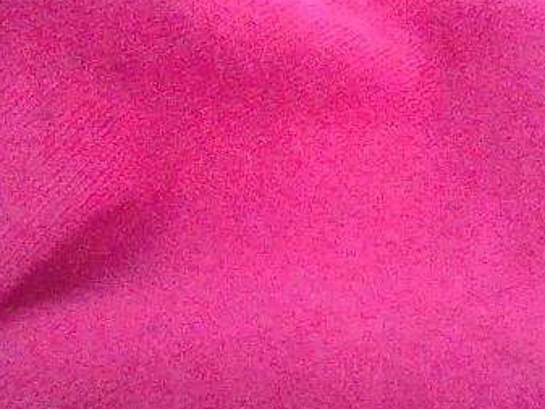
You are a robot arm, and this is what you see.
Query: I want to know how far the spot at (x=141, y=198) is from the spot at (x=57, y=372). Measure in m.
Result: Approx. 0.024 metres
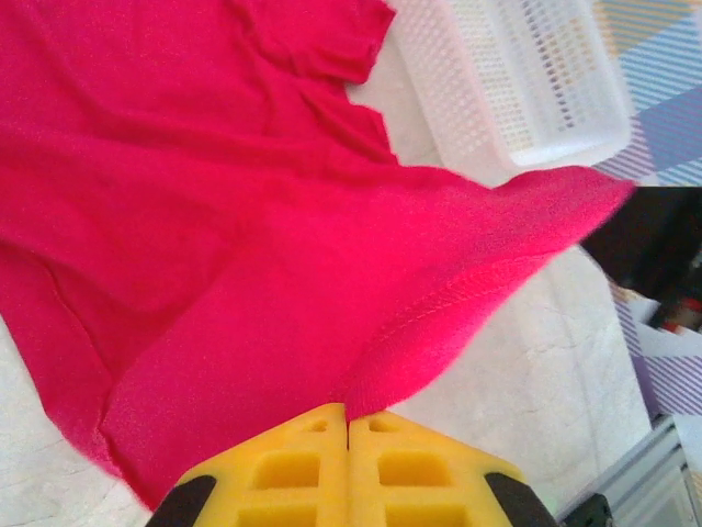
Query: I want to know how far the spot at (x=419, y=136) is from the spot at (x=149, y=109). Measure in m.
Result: Approx. 0.283 metres
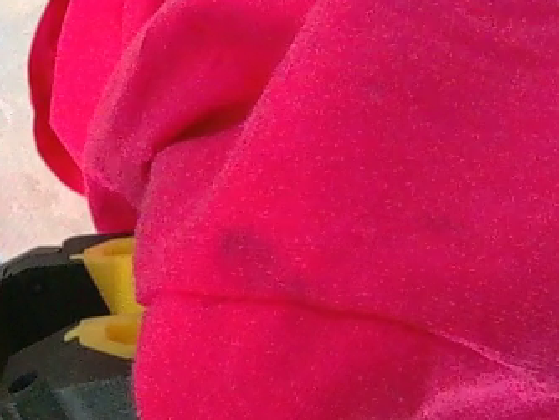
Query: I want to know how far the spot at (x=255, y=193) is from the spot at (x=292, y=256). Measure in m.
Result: Approx. 0.010 metres
